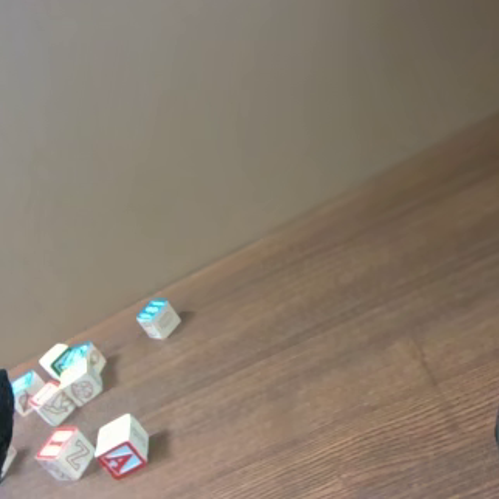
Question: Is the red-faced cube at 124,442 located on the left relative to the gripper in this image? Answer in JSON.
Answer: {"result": true}

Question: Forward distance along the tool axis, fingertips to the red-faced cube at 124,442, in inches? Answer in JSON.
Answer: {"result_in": 7.9}

